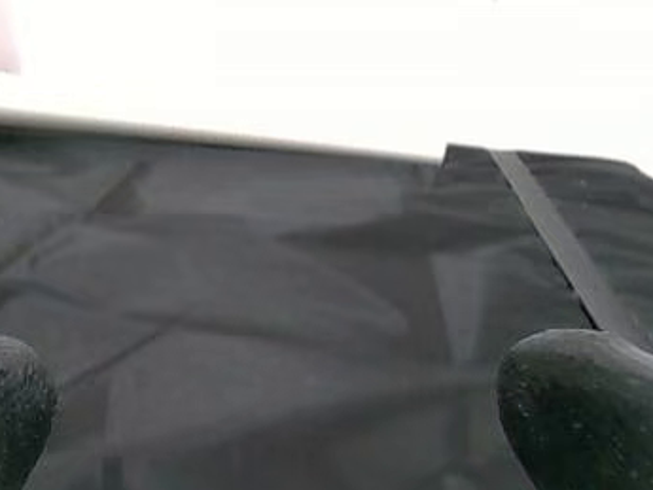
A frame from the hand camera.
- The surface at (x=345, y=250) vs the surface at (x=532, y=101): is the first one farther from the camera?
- No
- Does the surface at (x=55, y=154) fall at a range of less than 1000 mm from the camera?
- Yes
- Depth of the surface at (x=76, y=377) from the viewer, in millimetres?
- 262 mm
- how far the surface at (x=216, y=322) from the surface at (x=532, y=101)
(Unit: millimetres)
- 356 mm
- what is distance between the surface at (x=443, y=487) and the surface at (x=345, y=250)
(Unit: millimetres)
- 167 mm
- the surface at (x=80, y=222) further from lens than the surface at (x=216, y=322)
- Yes
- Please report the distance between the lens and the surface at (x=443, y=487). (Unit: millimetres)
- 224 mm
